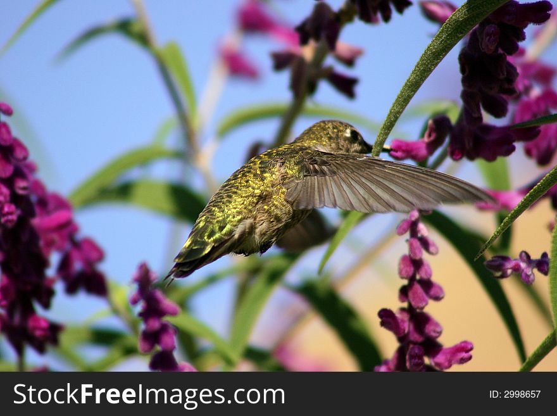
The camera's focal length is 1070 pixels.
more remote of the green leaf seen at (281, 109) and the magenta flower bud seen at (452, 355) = The green leaf
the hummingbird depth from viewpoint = 28.6 cm
